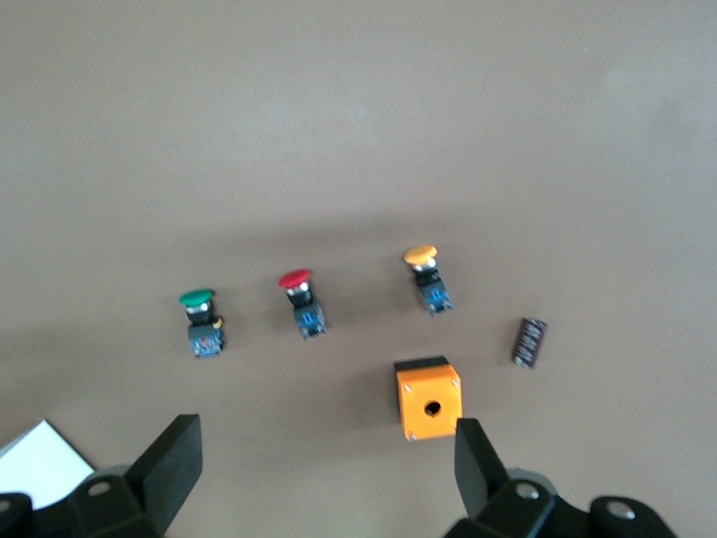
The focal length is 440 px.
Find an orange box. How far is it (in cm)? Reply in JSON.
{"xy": [427, 381], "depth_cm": 52.7}
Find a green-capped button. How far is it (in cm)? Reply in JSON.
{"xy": [195, 297], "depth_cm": 51.6}
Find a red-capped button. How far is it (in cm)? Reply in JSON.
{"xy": [292, 279], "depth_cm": 51.7}
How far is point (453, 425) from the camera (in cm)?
54.1
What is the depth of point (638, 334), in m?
0.606
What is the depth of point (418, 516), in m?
0.642
